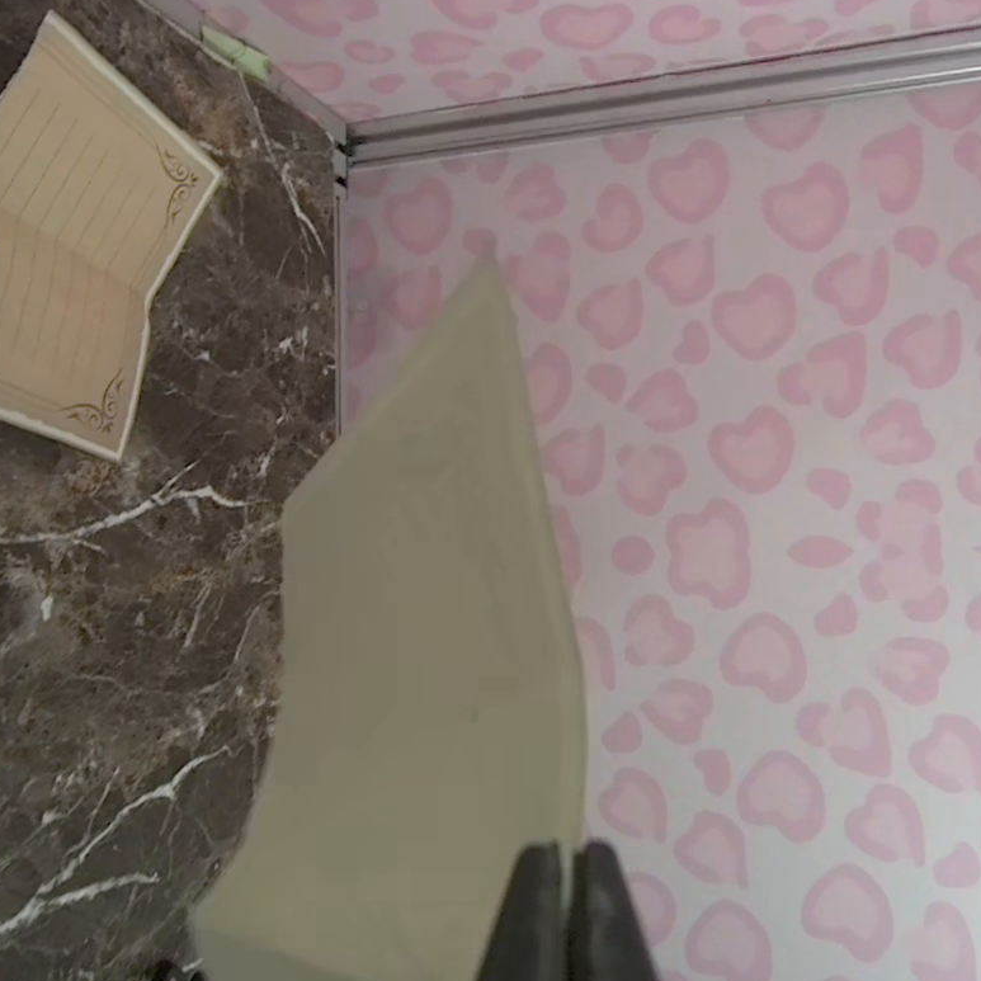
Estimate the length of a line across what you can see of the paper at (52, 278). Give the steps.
Actual span ≈ 18.2 cm
Edge pixels: (2, 419), (124, 81)
Span in the image = √((124 - 2)² + (419 - 81)²) = 359 px
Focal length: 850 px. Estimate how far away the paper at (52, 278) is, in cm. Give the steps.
Depth = focal length · actual span / span in the image = 850 · 18.2 / 359 = 43.1 cm
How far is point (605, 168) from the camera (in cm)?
77.5
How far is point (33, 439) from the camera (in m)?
0.44
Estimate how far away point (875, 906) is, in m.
0.69
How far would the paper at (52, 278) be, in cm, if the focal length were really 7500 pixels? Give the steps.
Depth = focal length · actual span / span in the image = 7500 · 18.2 / 359 = 380.2 cm
